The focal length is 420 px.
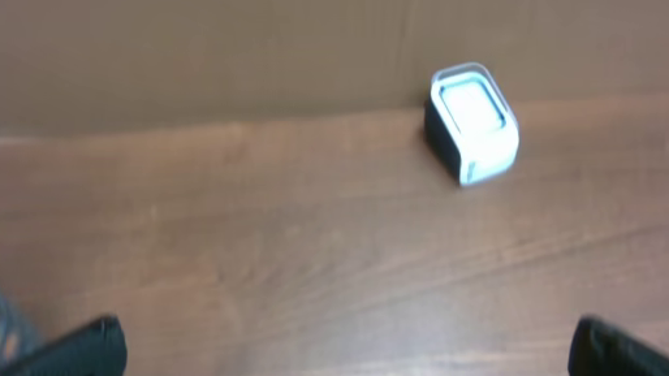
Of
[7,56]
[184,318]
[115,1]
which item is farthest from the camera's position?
[7,56]

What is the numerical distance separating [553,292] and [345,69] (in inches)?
15.58

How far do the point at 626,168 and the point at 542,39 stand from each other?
0.219 metres

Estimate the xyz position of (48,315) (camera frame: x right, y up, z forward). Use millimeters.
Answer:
(-304, -136, 451)

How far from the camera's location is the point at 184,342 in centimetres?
43.2

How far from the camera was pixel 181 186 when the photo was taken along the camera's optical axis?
56.2cm

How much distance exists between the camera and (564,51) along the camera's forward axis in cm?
62.7

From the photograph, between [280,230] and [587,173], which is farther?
[587,173]

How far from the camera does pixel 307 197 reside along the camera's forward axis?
55.1cm

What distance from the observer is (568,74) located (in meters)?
0.660

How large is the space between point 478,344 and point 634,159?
384 mm

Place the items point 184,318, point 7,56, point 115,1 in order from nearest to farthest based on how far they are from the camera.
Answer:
point 184,318, point 115,1, point 7,56

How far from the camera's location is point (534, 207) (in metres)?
0.540

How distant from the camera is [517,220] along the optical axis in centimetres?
52.8

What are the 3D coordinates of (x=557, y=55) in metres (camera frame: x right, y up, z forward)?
(0.337, 0.200, 0.629)

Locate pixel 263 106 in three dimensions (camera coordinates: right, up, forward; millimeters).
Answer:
(-108, 125, 649)

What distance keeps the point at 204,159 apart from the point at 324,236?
211 mm

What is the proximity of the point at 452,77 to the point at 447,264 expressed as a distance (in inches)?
9.86

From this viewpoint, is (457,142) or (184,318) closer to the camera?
(184,318)

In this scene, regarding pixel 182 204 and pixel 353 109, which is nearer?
pixel 182 204

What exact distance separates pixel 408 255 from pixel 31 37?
21.34 inches

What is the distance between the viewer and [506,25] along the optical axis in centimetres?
58.2

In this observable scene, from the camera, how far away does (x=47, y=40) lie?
540mm
